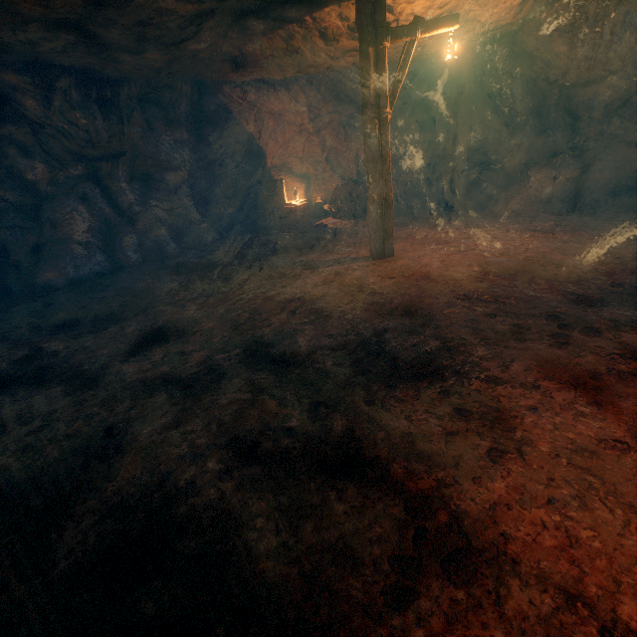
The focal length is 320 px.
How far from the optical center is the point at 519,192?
9422 mm

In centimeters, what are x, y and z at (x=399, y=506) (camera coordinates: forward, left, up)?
(233, -59, -137)

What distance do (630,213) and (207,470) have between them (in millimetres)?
11023

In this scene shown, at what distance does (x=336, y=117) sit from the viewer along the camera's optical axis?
556 inches

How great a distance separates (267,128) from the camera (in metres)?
14.0

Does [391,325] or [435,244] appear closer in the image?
[391,325]

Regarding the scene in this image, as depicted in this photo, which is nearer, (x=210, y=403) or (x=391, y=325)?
(x=210, y=403)

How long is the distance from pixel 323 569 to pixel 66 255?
10.5m

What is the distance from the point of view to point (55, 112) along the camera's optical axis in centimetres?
789

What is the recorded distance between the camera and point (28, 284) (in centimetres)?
877

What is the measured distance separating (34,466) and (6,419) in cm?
117

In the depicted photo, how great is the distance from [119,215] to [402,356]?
10618 mm

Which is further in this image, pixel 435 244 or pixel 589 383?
pixel 435 244

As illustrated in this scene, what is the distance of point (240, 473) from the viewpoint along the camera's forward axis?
2648mm

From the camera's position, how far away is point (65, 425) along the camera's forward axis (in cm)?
356

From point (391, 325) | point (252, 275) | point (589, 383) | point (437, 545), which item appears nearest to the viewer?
point (437, 545)

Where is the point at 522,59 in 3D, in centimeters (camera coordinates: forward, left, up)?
(937, -599, 763)

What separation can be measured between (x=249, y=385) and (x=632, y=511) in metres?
3.31

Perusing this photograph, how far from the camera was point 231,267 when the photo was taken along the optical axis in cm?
797

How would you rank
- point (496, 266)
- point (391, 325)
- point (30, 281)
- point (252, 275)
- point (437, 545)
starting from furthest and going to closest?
point (30, 281) → point (252, 275) → point (496, 266) → point (391, 325) → point (437, 545)

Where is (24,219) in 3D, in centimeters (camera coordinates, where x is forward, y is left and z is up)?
(914, 844, 284)

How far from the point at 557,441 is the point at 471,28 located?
9.20 meters

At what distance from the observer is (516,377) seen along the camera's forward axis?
3.21m
